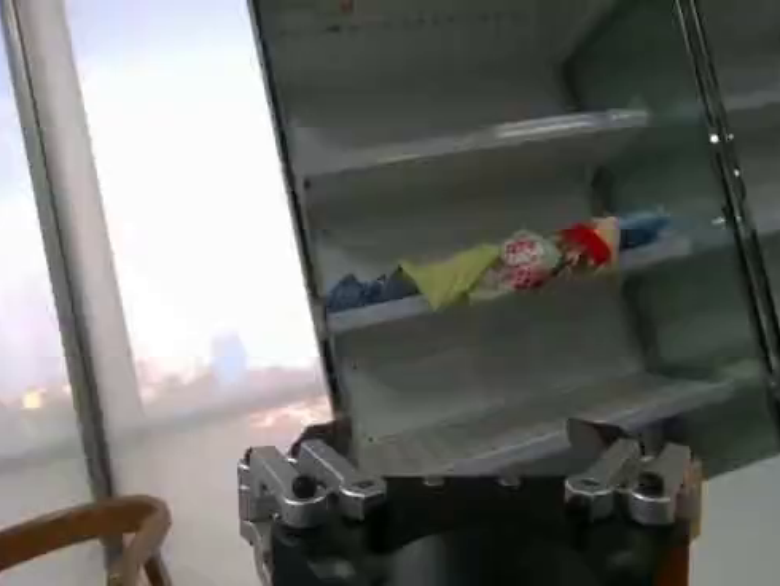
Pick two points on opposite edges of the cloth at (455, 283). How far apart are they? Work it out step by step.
True span ~ 9.6 cm
Edge pixels: (450, 258), (459, 300)
Span in pixels = sqrt((459 - 450)**2 + (300 - 258)**2) = 43 px
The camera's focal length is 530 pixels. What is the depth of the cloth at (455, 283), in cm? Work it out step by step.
Distance = focal length * true span / span in pixels = 530 * 9.6 / 43 = 118.3 cm
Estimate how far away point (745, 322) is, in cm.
120.0
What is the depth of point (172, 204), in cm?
158.7
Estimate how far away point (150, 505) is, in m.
1.267
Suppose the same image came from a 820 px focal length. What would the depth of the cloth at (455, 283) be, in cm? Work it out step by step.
Distance = focal length * true span / span in pixels = 820 * 9.6 / 43 = 183.1 cm
